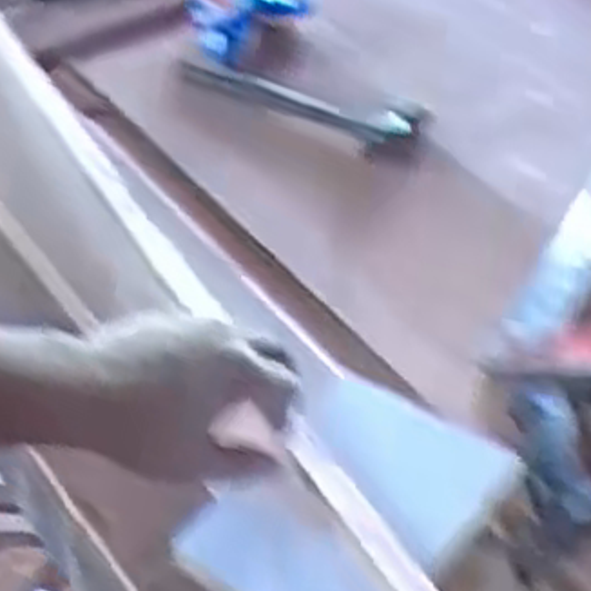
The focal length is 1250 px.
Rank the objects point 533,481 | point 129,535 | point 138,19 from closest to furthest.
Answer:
point 533,481, point 129,535, point 138,19

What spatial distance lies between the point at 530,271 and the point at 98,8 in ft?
2.326

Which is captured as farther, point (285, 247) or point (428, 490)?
point (285, 247)

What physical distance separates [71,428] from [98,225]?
0.376 m

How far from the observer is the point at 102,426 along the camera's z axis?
0.655m

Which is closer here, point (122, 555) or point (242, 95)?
point (122, 555)

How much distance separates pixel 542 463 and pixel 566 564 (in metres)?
0.062

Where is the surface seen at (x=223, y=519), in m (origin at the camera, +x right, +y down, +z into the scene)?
(-0.043, 0.135, 0.759)

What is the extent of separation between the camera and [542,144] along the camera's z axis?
109.6 cm

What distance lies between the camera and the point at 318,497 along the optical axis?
737 mm

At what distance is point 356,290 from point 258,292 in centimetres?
9.5

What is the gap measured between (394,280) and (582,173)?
0.187 meters

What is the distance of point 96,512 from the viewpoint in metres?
0.892

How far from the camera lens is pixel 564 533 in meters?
0.747

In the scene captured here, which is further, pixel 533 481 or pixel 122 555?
pixel 122 555

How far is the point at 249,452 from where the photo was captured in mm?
763

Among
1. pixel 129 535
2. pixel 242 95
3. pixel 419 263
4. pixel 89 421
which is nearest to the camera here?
pixel 89 421

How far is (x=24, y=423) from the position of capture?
0.624m

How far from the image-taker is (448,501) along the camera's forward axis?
0.781 meters

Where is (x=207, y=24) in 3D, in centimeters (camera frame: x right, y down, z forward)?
(-9.0, -27.8, 129.0)

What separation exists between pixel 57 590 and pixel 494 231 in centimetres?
109.5

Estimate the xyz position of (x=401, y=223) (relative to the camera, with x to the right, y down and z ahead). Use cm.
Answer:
(9.1, -6.1, 106.9)

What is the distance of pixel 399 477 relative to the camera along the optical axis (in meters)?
0.803
